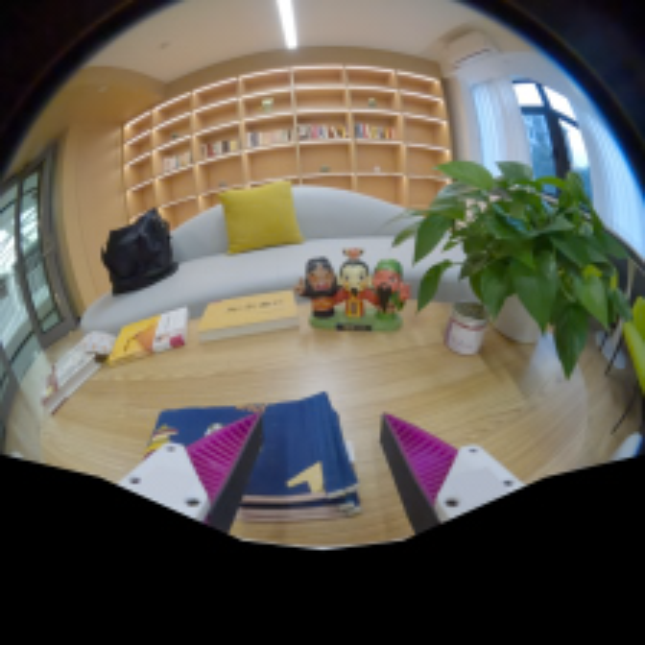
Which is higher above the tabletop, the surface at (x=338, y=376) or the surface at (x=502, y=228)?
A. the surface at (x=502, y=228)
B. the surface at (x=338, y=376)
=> A
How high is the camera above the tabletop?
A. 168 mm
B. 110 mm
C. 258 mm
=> C
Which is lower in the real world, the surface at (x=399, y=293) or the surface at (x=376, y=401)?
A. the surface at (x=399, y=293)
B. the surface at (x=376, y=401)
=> B
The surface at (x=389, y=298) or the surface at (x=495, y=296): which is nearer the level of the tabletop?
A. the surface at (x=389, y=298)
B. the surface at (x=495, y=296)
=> A
